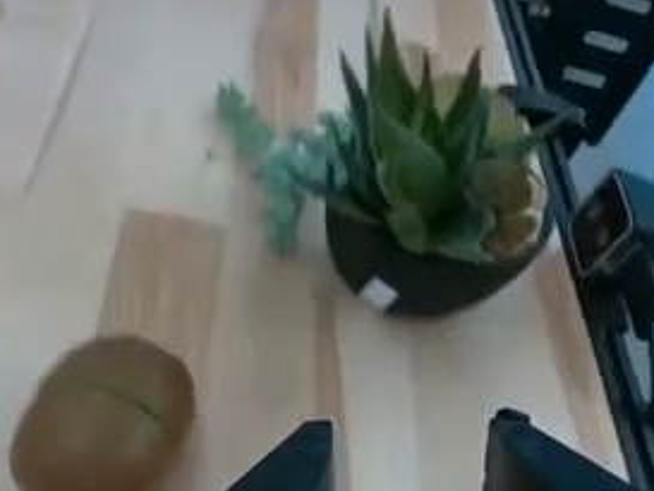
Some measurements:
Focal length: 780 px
i need the depth for the point at <300, 458>
Report lengths in cm. Number only.

8.9

distance from camera to the point at <391, 396> (cm)? Number only.

32.5

From the camera, how far is the point at <640, 408> (cm)? Number only.

36.1

Work out how far the point at <545, 68> is from the camera's viewpoint. Report lengths in cm. Number only.

81.3

Tell me the distance from the camera to the point at <140, 453>. Report lengths in cm. Number only.

23.2

Of the point at <513, 291> and the point at <468, 44>, which lies nearer to the camera?

point at <513, 291>

